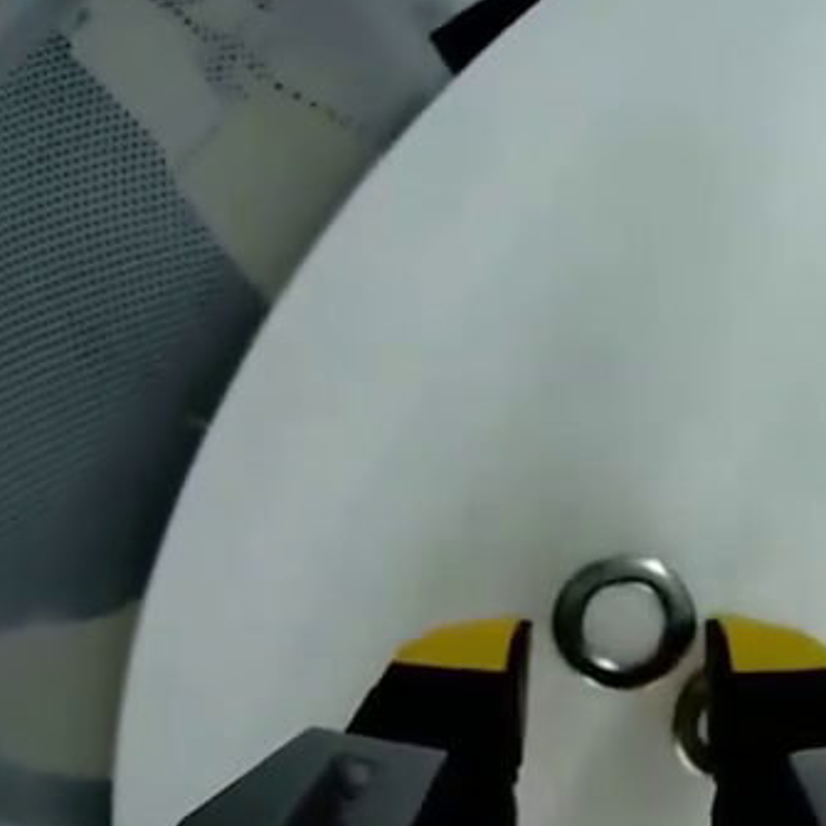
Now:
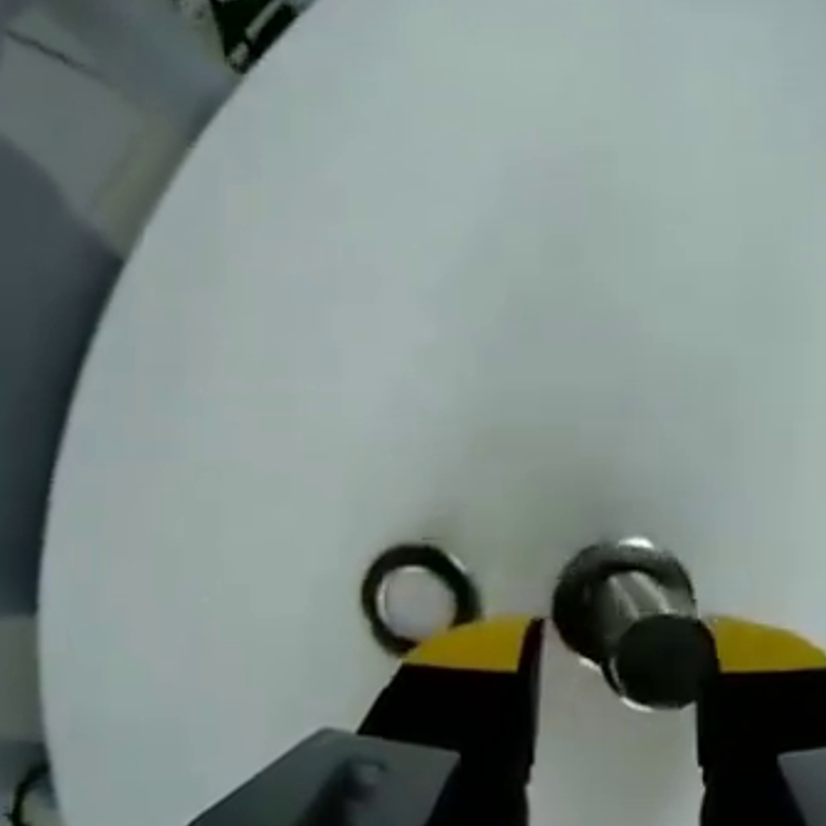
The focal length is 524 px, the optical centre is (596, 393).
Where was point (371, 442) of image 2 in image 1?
[706, 557]
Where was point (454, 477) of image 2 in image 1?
[797, 597]
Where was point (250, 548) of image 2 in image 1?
hidden
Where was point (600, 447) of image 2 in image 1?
out of view
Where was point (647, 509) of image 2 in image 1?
out of view
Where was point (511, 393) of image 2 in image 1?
out of view
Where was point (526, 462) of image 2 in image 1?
out of view
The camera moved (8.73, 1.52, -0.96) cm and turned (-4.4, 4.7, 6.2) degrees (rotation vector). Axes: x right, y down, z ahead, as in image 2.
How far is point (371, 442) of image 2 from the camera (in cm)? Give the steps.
Match in image 1: (706, 557)
Lens distortion: too large to triangulate
Estimated depth ≈ 14.3 cm
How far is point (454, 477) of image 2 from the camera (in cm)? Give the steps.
Match in image 1: (797, 597)
Lens distortion: too large to triangulate
Estimated depth ≈ 14.1 cm
